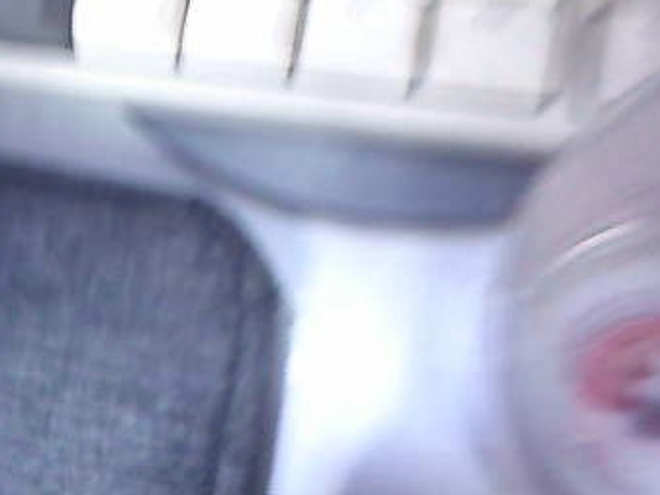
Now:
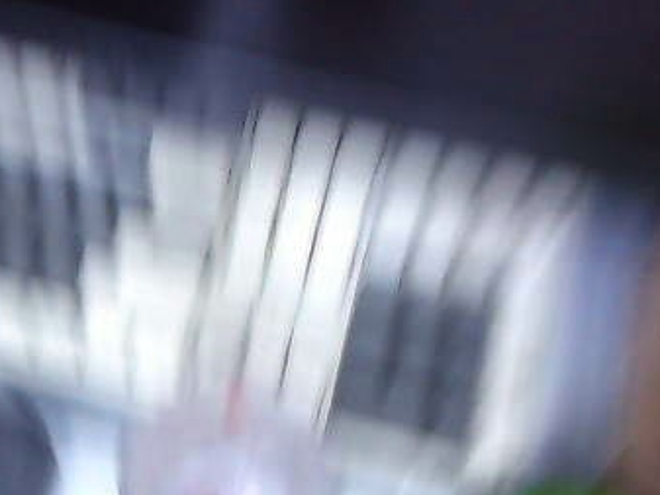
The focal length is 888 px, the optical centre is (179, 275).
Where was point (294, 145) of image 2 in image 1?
out of view
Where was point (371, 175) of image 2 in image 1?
out of view
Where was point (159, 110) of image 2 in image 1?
out of view
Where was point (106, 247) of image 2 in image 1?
out of view
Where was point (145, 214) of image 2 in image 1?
out of view
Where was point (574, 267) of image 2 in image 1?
out of view
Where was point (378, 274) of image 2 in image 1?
out of view
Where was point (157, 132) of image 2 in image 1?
out of view
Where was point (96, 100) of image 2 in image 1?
out of view
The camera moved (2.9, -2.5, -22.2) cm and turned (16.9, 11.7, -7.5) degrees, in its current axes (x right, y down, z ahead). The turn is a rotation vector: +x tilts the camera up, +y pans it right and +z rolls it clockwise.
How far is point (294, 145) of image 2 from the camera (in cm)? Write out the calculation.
Same point in image 1: out of view, so can't triangulate
Depth by eye ≈ 40.8 cm
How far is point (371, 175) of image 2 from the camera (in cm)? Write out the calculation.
Same point in image 1: out of view, so can't triangulate
Depth by eye ≈ 40.2 cm
